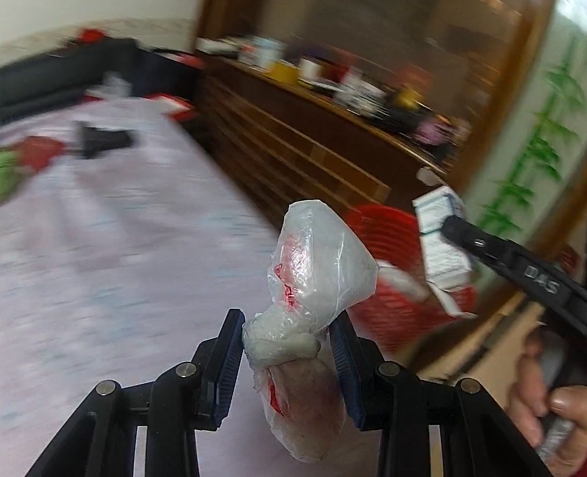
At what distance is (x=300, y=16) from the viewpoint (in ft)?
2.62

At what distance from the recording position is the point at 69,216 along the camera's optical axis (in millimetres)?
259

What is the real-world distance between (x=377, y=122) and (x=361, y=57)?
1.024 feet

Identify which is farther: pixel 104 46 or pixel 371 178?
pixel 104 46

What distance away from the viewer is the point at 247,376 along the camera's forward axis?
204 millimetres

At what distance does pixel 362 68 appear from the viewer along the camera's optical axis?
705mm

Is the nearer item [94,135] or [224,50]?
[94,135]

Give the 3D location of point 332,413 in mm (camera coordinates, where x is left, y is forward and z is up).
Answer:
(-15, 89, -66)

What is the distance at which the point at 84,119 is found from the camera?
425 mm

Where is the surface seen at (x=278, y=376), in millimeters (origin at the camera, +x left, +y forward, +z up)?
(5, 87, -48)

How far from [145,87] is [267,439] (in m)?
1.36

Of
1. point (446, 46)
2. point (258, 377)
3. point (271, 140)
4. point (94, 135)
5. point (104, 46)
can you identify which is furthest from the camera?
point (104, 46)

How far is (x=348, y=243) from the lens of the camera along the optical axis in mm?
109

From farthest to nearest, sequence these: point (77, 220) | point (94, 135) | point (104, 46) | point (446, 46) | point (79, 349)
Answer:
1. point (104, 46)
2. point (446, 46)
3. point (94, 135)
4. point (77, 220)
5. point (79, 349)

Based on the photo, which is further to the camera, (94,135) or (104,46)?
(104,46)

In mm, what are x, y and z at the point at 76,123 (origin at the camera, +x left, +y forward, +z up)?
(449, 404, 243)

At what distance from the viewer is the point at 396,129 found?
0.57 metres

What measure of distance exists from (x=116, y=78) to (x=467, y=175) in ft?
4.70

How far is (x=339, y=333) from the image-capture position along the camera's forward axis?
97 mm

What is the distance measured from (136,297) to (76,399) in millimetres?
114

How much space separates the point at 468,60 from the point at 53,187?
88.3 cm

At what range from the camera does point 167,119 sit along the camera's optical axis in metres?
0.52

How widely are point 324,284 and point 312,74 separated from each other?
0.85 meters
